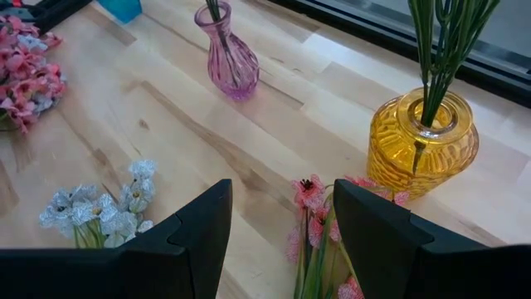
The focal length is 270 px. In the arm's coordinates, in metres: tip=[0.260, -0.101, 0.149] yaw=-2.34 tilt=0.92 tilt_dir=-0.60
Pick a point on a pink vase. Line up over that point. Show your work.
Pink vase: at (233, 61)
Where the gripper would land: (311, 248)
Gap right in the picture: about -0.066 m
Gap up in the picture: about 0.190 m
Picture right, in the arm's axes = (cos(yaw), sin(yaw)) = (cos(-2.34), sin(-2.34)) = (-0.696, -0.718)
Picture up, in the arm's axes = (-sin(yaw), cos(yaw)) = (0.718, -0.696)
Move = gap right * picture right + gap up * picture up = -0.066 * (-0.696, -0.718) + 0.190 * (0.718, -0.696) = (0.182, -0.085) m
Target = tip + move = (0.260, -0.101) + (0.182, -0.085) = (0.442, -0.186) m
Length of the move = sqrt(0.182^2 + (-0.085)^2) = 0.201 m
Lined up before moving (within 0.02 m)? 0.201 >= 0.02, so no
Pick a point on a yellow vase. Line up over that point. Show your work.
Yellow vase: at (443, 144)
Where the gripper would land: (311, 248)
Gap right in the picture: about 0.093 m
Gap up in the picture: about 0.049 m
Picture right, in the arm's axes = (cos(yaw), sin(yaw)) = (cos(-2.34), sin(-2.34)) = (-0.696, -0.718)
Picture up, in the arm's axes = (-sin(yaw), cos(yaw)) = (0.718, -0.696)
Move = gap right * picture right + gap up * picture up = 0.093 * (-0.696, -0.718) + 0.049 * (0.718, -0.696) = (-0.030, -0.101) m
Target = tip + move = (0.260, -0.101) + (-0.030, -0.101) = (0.230, -0.202) m
Length of the move = sqrt((-0.030)^2 + (-0.101)^2) = 0.105 m
Lined up before moving (within 0.02 m)? 0.105 >= 0.02, so no
